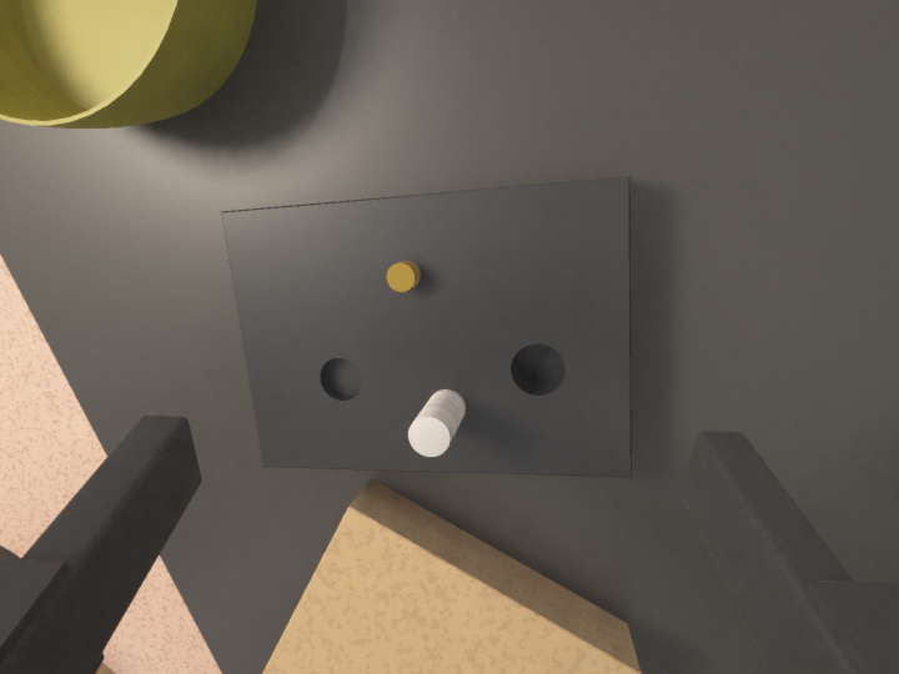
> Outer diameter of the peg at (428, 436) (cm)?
~1.3 centimeters.
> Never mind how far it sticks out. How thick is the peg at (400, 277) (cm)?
~0.9 centimeters.
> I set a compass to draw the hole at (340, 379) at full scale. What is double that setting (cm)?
~1.5 centimeters.
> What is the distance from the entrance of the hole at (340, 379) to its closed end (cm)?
~0.6 centimeters.
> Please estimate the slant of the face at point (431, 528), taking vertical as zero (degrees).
~9°.
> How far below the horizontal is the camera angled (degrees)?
~72°.
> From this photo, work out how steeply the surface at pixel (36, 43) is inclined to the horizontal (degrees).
~0°.
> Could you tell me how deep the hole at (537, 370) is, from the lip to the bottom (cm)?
~1.2 centimeters.
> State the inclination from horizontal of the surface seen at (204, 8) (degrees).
~86°.
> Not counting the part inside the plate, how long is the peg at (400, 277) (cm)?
~0.7 centimeters.
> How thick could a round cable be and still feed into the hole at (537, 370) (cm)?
~1.7 centimeters.
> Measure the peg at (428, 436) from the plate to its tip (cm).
~2.5 centimeters.
